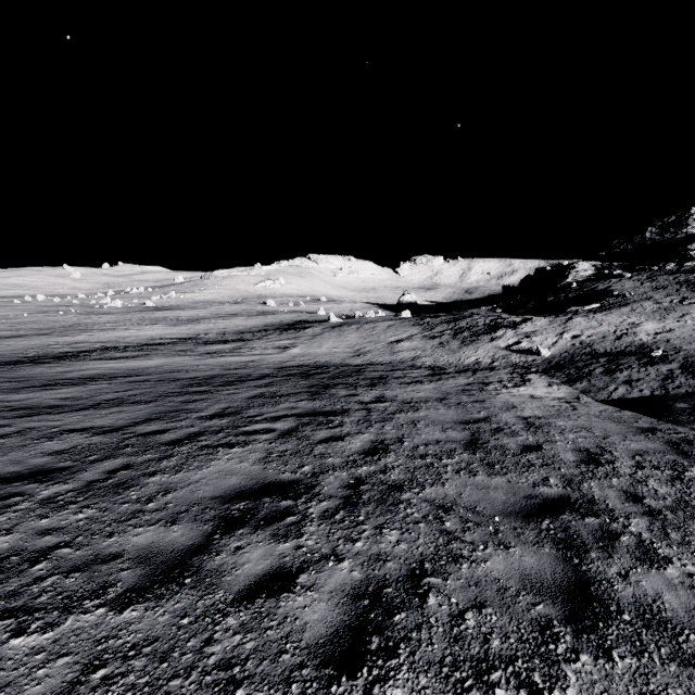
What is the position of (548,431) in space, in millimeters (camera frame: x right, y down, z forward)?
(4742, 1981, 8180)

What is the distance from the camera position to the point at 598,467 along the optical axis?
6.20 meters

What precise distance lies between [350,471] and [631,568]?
378cm

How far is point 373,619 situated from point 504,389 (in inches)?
466

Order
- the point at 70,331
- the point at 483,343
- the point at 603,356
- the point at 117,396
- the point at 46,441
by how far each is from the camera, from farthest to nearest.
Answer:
the point at 70,331 → the point at 483,343 → the point at 603,356 → the point at 117,396 → the point at 46,441

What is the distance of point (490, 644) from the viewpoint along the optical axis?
283 centimetres

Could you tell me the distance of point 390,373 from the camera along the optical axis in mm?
16219

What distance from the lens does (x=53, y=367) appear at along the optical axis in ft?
58.8

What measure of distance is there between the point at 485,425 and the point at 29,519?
28.4ft

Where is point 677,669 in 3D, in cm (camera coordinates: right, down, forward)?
(249, 243, 262)

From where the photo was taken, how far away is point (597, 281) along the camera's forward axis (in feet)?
139

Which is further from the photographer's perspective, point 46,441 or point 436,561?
point 46,441

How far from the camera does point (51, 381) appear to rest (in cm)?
1439

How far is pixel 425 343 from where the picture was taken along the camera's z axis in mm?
24125

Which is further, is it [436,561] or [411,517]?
[411,517]

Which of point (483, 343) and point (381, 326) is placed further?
point (381, 326)

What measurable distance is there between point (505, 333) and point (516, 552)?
2204 cm

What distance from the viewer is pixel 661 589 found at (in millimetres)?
3404

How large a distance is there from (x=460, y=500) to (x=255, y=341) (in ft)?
85.6

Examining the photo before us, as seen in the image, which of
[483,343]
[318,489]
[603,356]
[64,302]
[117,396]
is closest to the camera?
[318,489]

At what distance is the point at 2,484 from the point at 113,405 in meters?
5.27

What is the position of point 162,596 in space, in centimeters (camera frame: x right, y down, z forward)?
(-177, 239, 333)

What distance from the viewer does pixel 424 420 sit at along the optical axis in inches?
352
